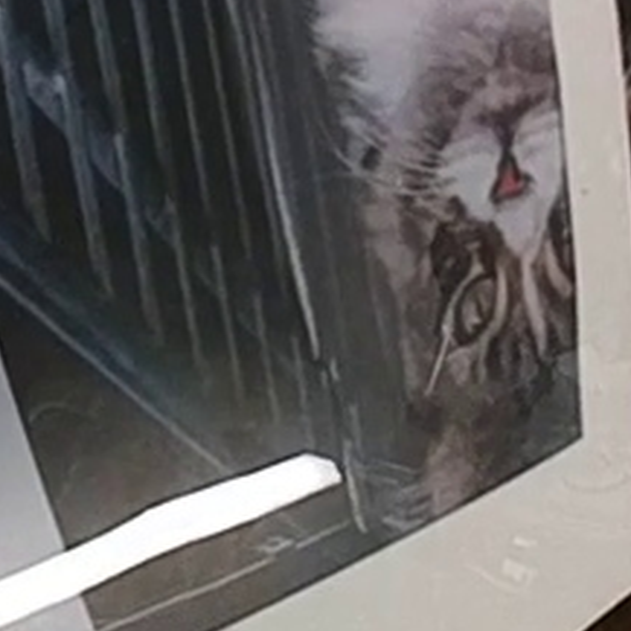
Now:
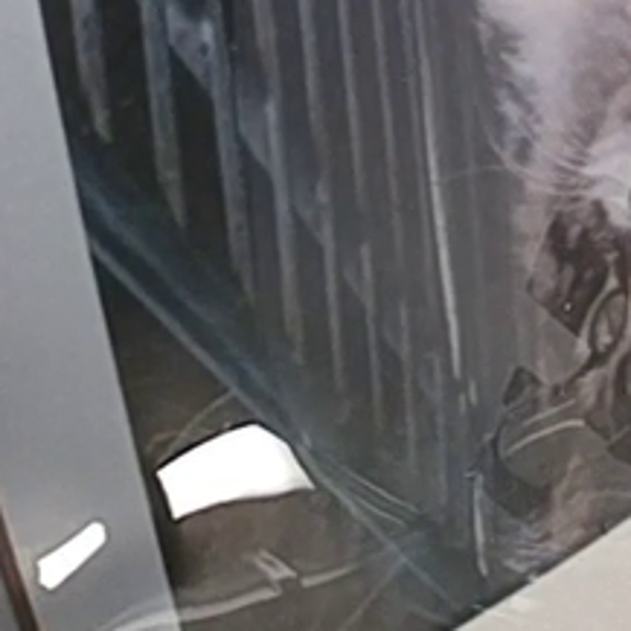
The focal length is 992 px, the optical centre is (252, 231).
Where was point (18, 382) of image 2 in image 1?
out of view
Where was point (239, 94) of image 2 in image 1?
[91, 131]
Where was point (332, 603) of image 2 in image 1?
[211, 550]
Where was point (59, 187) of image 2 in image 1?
out of view
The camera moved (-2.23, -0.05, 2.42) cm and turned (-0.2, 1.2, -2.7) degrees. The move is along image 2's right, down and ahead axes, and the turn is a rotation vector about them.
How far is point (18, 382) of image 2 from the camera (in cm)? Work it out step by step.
In image 1: out of view, so can't triangulate
Depth by eye ≈ 9.5 cm
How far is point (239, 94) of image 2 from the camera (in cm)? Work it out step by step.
In image 1: (91, 131)
Lens distortion: small
With the camera's turn undone = (91, 131) rotated by (0.2, -1.2, 2.7) degrees = (75, 119)
Parallax in x = 75 - 239 = -164 px
Pixels from centre = 75 - 252 = -177 px
Depth = (focal length * move right - pixels from centre * move ahead) / parallax = (992 * (-2.23) - (-177) * 2.42) / (-164) = (-2212.16 - (-428.34)) / (-164) = -1783.82 / (-164) = 10.9 cm
